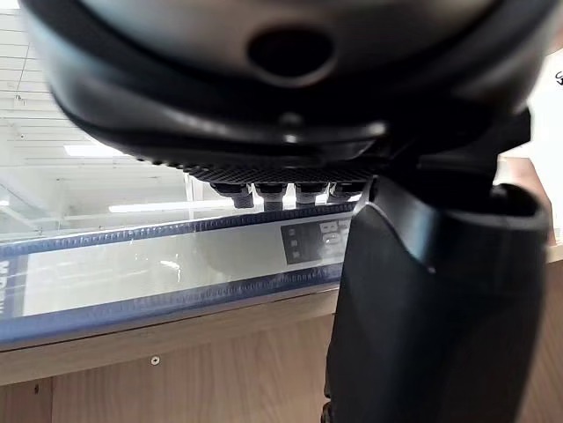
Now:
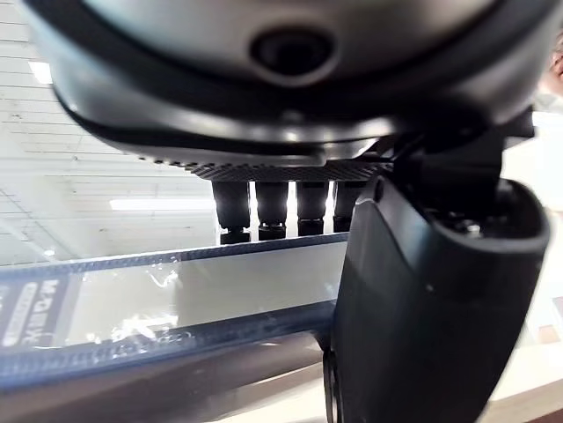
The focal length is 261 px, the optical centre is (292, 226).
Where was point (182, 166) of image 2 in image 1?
on the gripper
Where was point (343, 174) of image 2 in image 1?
on the gripper
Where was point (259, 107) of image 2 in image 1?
on the gripper
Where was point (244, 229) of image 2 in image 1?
hidden
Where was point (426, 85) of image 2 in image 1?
on the gripper
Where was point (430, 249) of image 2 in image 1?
on the gripper
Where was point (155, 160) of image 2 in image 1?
on the gripper
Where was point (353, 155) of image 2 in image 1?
on the gripper
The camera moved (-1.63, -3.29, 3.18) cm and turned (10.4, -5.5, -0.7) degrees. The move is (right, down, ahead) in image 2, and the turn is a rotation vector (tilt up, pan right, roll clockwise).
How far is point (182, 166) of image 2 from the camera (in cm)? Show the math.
Same point in image 1: it moves with the camera, so can't triangulate
Depth ≈ 6.2 cm
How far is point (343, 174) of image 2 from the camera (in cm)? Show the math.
Same point in image 1: it moves with the camera, so can't triangulate
Depth ≈ 8.1 cm
